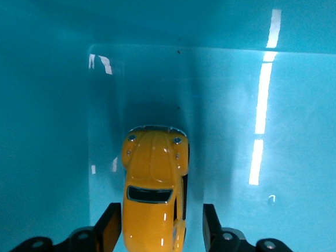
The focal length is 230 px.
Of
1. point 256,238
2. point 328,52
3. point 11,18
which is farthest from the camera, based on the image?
point 256,238

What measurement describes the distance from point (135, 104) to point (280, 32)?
0.099 meters

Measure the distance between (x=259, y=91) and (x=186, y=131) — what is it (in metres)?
0.055

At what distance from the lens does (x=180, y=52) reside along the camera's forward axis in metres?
0.148

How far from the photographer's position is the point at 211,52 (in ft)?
0.471

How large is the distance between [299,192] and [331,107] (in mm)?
61

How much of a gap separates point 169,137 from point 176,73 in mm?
44

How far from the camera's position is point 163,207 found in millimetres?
124

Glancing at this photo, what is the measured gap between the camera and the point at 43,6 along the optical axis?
0.109 m

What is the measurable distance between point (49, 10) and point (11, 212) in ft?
0.345

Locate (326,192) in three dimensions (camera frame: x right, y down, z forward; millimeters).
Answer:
(110, 46, 150)

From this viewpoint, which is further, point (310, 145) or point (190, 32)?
point (310, 145)

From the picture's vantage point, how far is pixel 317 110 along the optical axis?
0.462 feet

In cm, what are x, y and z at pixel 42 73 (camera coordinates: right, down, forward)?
(-7.2, -3.0, 13.0)

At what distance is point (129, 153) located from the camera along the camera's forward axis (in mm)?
141

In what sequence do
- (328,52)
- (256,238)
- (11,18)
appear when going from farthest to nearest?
1. (256,238)
2. (328,52)
3. (11,18)

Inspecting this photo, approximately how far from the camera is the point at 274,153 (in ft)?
0.495

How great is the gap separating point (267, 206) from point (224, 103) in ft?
0.267

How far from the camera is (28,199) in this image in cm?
13.0

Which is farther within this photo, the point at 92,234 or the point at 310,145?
the point at 310,145

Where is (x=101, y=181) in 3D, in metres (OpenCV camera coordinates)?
(-0.052, 0.043, 0.177)

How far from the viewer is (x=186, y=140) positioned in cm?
14.3

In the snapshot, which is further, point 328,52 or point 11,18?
point 328,52
